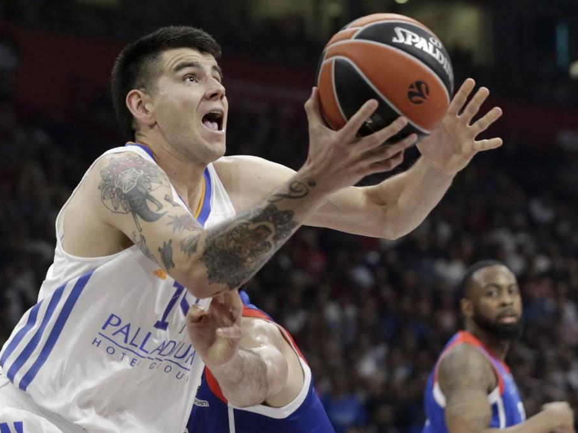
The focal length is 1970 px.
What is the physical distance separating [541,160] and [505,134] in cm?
79

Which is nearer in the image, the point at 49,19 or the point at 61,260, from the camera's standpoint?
the point at 61,260

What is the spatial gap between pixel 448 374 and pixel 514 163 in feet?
80.8

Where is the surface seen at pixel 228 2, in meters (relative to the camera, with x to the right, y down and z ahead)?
(-1.07, -3.77, 34.74)

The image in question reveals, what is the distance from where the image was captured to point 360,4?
37488 millimetres

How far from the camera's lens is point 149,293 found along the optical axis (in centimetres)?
616

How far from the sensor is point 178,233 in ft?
17.4

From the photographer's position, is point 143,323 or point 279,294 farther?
point 279,294

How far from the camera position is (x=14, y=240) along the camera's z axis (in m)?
19.5

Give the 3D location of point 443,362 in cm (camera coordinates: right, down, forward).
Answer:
(83, 79, 1064)

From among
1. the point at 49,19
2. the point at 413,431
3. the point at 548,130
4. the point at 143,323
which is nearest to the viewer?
the point at 143,323

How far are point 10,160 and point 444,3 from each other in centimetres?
1890

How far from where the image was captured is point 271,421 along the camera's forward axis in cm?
768

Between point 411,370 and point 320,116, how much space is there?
1689cm

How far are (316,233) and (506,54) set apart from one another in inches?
601

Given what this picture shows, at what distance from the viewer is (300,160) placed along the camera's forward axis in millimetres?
28723

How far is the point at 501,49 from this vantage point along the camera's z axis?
39.8 m

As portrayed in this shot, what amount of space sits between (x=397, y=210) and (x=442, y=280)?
1869cm

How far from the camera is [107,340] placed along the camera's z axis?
614cm

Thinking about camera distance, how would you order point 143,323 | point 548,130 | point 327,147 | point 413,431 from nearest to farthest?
point 327,147 → point 143,323 → point 413,431 → point 548,130

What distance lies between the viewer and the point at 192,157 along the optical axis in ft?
21.4

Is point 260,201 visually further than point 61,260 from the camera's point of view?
No

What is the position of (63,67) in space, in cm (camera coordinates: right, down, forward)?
(-310, -206, 2714)
